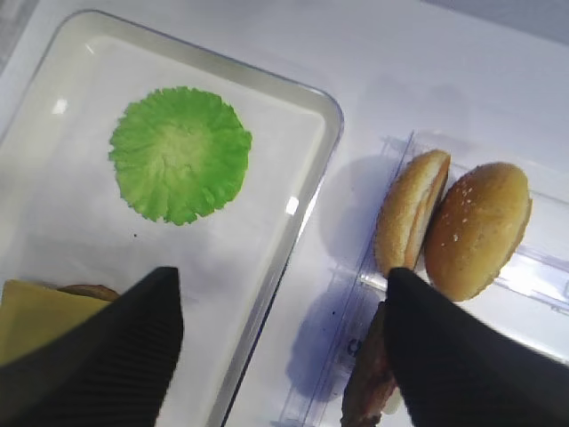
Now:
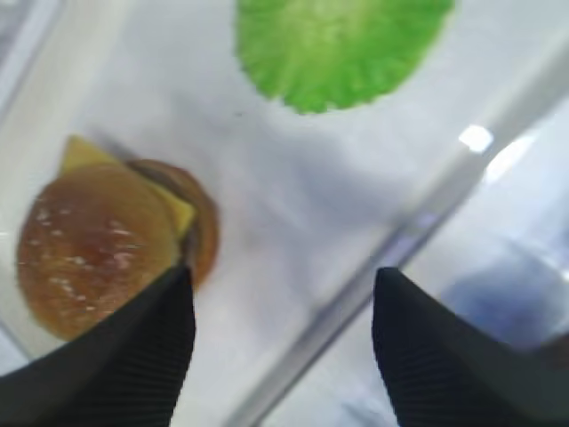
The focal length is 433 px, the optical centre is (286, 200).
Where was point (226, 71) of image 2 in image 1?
[118, 210]
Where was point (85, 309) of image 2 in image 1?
hidden
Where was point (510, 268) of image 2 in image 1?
[331, 283]
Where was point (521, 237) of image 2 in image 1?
[330, 263]
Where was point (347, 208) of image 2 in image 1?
[225, 278]
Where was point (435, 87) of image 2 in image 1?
[256, 190]
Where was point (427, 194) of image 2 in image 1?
[271, 253]
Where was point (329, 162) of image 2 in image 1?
[205, 251]
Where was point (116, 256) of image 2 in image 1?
hidden
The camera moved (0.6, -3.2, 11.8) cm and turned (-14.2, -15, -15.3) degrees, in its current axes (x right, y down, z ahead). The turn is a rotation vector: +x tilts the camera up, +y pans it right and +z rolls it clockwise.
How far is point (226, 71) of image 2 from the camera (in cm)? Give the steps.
Match in image 1: (118, 210)
Lens distortion: small
With the camera's turn undone = (118, 210) rotated by (14.2, 15, 15.3) degrees = (252, 75)
Shift in x = 252 - 226 = 26 px
Pixels from centre = 252 - 286 = -34 px
Depth = (focal length * move right - pixels from centre * move ahead) / shift = (433 * 0.6 - (-34) * 11.8) / 26 = (259.8 - (-401.2)) / 26 = 661 / 26 = 25.4 cm
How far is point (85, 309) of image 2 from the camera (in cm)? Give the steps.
Match in image 1: hidden, so can't triangulate
Depth ≈ 19.8 cm
